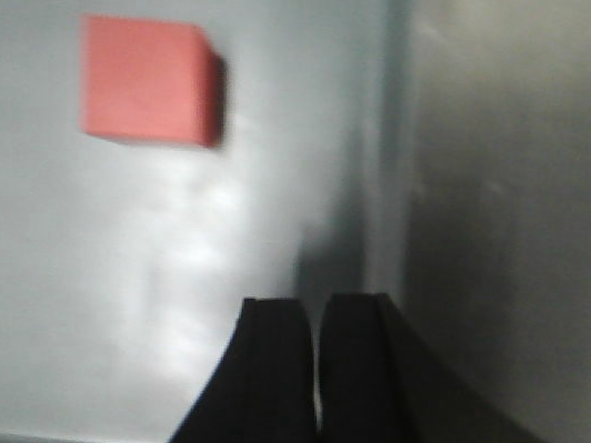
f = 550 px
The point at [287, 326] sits 0.100 m from the camera.
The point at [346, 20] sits 0.198 m from the camera.
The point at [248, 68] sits 0.198 m from the camera.
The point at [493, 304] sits 0.204 m from the camera.
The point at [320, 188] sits 0.200 m from the camera.
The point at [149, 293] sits 0.203 m from the camera.
